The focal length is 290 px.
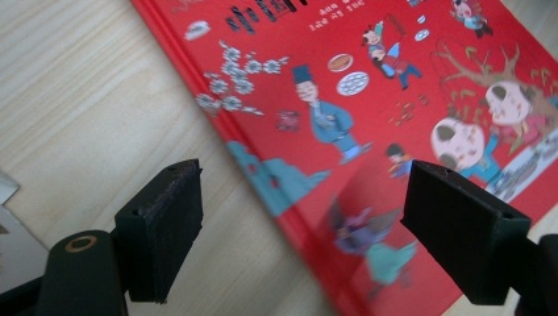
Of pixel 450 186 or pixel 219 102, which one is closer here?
pixel 450 186

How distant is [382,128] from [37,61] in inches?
6.41

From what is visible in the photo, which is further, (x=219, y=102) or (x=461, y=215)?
(x=219, y=102)

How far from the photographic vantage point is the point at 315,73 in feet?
0.435

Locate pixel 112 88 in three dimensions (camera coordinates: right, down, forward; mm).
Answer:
(-78, -33, 134)

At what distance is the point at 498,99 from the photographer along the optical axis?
0.461 ft

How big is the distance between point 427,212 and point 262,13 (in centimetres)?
11.3

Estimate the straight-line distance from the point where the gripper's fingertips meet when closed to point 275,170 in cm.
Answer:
1.2

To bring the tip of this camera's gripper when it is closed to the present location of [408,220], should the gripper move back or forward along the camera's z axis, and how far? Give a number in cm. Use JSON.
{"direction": "back", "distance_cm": 1.8}

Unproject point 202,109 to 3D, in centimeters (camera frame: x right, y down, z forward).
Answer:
(-3.7, -2.3, 13.6)

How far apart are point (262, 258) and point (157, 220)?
69mm

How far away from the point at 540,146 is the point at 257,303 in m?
0.149

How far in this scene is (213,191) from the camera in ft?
0.418

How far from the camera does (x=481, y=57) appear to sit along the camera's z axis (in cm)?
14.8

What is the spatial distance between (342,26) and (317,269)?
0.379ft

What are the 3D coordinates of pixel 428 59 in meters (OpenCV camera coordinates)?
(0.075, -0.049, 0.143)

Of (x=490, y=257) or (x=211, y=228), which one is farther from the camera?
(x=211, y=228)

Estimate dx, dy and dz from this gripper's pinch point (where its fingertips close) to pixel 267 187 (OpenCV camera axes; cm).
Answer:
(-1.4, 0.5, 0.9)

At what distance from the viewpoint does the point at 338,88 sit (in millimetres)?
132

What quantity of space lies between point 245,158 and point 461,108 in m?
0.106

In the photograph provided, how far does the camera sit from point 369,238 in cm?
11.2

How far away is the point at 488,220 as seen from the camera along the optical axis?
6.4cm

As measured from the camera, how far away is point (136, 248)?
6.2 cm

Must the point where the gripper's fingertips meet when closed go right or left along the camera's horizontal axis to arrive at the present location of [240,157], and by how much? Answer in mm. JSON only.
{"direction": "left", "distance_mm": 27}

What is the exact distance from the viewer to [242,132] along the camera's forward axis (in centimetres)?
12.1
